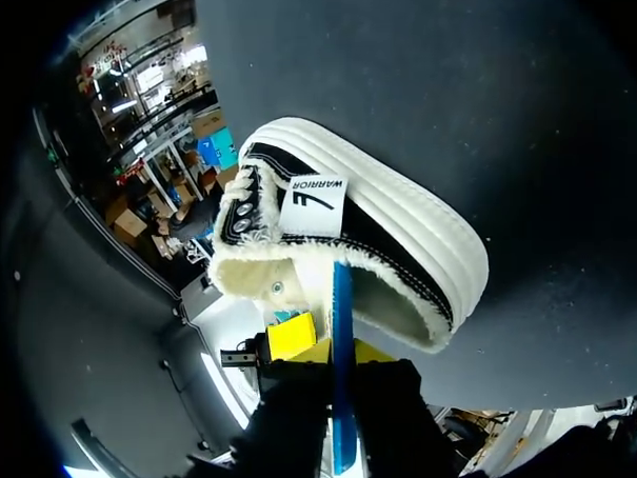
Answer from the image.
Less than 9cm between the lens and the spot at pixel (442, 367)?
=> no
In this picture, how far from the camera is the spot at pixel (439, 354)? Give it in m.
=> 0.192
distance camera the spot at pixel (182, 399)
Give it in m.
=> 2.221
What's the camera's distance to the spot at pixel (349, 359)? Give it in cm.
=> 8.9
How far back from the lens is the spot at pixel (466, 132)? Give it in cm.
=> 6.8
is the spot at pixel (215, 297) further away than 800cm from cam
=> no
